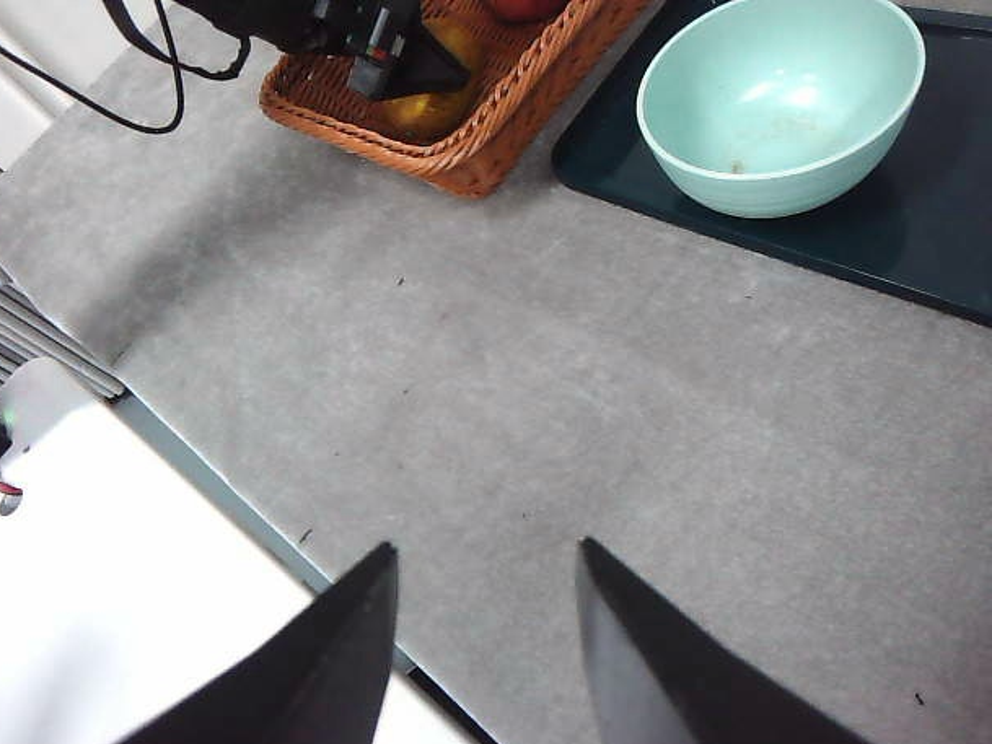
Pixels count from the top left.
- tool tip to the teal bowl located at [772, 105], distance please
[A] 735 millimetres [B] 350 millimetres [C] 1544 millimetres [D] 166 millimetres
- B
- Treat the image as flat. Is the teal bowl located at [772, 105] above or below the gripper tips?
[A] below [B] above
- B
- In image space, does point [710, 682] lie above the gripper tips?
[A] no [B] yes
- A
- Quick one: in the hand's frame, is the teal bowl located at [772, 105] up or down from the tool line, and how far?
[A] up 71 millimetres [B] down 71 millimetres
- A
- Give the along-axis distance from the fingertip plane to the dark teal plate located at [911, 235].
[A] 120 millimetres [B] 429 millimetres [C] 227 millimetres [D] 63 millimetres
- C
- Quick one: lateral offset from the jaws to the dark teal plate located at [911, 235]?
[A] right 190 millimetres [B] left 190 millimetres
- A
